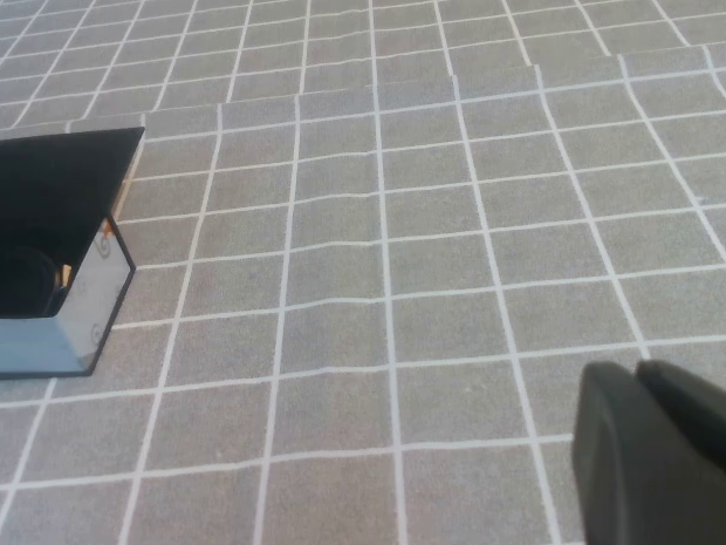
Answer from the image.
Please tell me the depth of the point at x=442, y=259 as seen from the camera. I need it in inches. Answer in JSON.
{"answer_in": 13.0}
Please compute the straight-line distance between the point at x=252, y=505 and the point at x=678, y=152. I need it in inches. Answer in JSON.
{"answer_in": 10.9}
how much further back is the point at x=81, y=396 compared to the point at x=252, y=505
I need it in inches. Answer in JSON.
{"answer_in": 1.8}
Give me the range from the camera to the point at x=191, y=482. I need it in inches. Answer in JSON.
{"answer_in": 10.2}
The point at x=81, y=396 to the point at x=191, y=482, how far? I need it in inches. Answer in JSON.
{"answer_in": 2.7}
